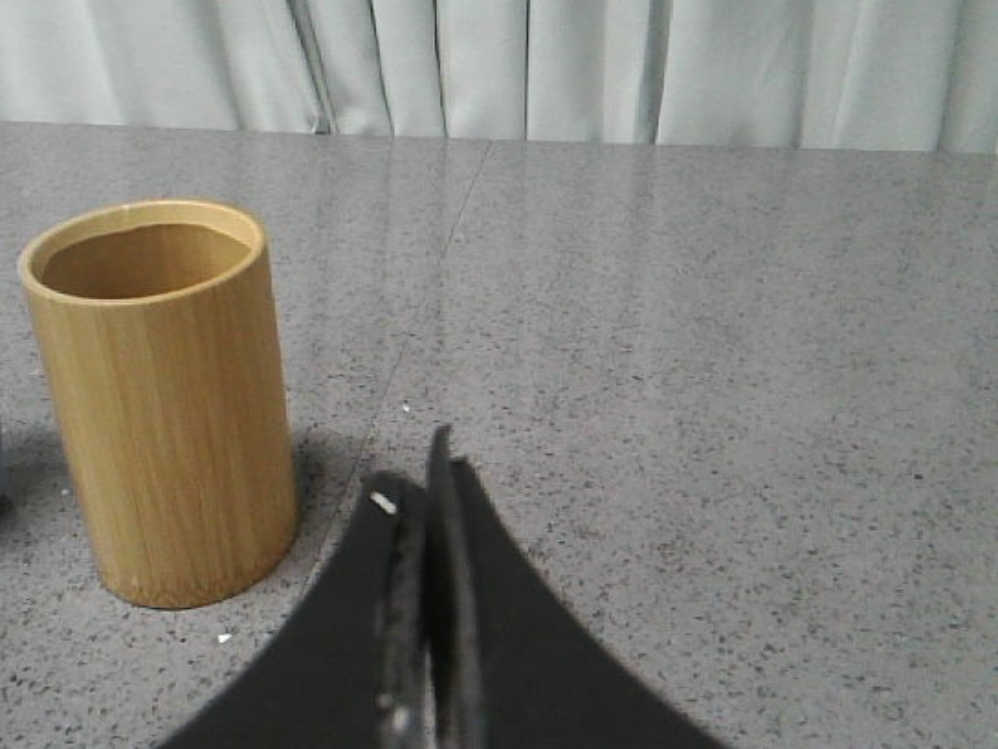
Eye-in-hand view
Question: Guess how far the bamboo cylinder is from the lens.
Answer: 0.278 m

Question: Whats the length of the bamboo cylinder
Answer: 0.150 m

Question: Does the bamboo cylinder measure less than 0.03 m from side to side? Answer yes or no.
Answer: no

